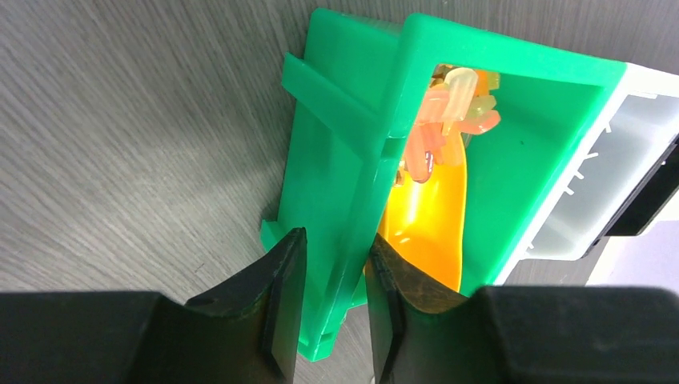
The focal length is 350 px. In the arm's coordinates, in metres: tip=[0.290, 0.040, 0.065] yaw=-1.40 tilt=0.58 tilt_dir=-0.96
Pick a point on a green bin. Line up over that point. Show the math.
Green bin: pixel (336, 160)
Where the gripper would land: (301, 196)
Error right in the image: about 0.002 m
Error up in the image: about 0.037 m
Image right, in the arm's axes = (cos(yaw), sin(yaw)) = (cos(-1.40), sin(-1.40)) = (0.170, -0.985)
Image up, in the arm's axes = (-sin(yaw), cos(yaw)) = (0.985, 0.170)
Move = error right * image right + error up * image up = 0.002 * (0.170, -0.985) + 0.037 * (0.985, 0.170) = (0.037, 0.004) m
New position = tip + move = (0.290, 0.040) + (0.037, 0.004) = (0.327, 0.044) m
Distance to move = sqrt(0.037^2 + 0.004^2) = 0.037 m
Lined up already (within 0.02 m)? 0.037 >= 0.02, so no
